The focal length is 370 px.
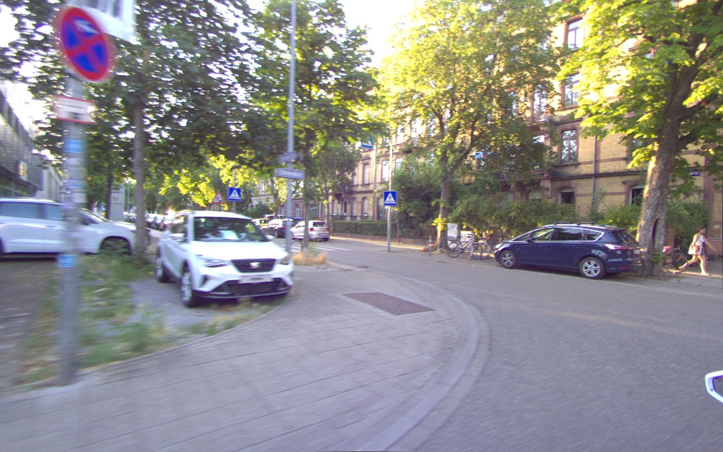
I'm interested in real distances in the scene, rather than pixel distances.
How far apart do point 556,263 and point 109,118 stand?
13.6 meters

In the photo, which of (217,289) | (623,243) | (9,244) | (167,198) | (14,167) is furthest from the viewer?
(167,198)

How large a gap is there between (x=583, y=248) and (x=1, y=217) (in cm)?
1601

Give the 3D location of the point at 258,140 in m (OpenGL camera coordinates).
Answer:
(-2.72, 2.18, -9.53)

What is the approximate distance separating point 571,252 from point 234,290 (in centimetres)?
1081

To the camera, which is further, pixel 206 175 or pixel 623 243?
pixel 206 175

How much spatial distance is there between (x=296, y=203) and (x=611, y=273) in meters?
46.7

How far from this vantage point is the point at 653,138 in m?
12.1

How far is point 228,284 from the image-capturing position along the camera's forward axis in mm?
5790

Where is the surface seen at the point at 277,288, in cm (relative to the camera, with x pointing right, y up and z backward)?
(-143, -95, -612)

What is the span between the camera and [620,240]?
1127 cm

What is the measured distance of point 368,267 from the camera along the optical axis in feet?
40.0

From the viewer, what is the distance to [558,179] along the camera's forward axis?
24.4 m

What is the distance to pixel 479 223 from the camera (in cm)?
2084

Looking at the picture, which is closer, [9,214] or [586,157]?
[9,214]

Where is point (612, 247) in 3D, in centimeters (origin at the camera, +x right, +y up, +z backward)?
(755, -54, -1128)

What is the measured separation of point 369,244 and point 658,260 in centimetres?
1351

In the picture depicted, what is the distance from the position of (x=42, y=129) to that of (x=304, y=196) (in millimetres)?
6937

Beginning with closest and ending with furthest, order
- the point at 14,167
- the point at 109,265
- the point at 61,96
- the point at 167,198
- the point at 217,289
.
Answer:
1. the point at 61,96
2. the point at 217,289
3. the point at 109,265
4. the point at 14,167
5. the point at 167,198

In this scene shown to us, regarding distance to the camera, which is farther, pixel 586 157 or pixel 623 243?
pixel 586 157

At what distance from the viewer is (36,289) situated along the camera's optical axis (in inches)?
255

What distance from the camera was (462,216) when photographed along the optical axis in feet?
71.7

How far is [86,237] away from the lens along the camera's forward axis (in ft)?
32.8
